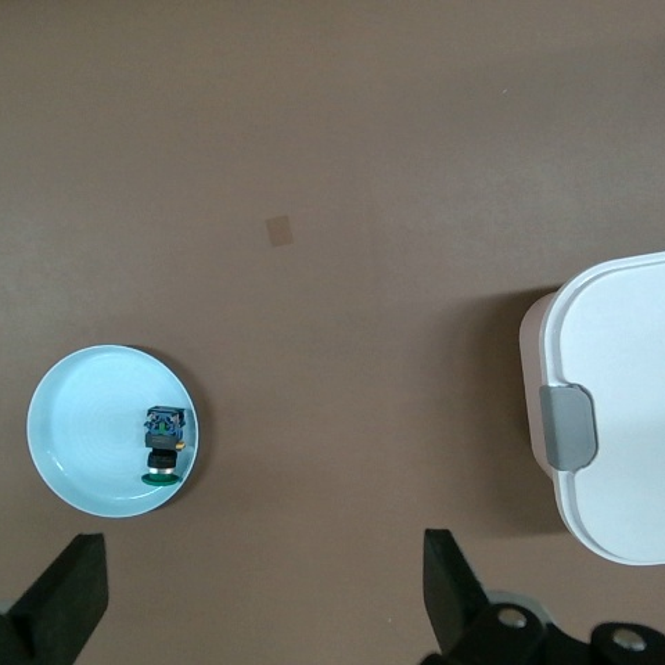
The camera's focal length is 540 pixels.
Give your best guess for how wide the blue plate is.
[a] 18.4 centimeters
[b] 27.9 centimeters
a
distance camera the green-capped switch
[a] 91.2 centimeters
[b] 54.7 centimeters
b
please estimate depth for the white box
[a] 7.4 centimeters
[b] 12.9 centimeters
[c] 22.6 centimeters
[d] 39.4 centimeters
d
